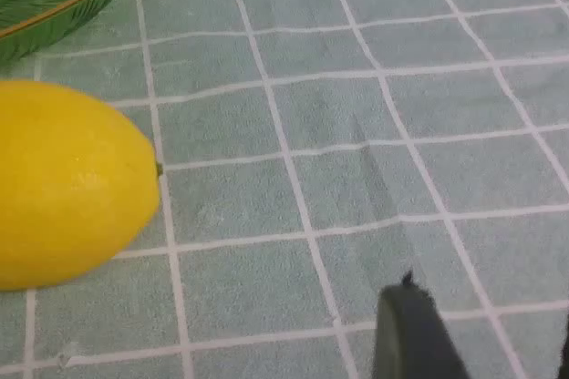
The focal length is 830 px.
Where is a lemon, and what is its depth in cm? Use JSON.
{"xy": [15, 180], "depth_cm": 23.4}
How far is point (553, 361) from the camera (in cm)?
24.2
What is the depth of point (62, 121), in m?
0.24
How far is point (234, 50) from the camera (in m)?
0.36
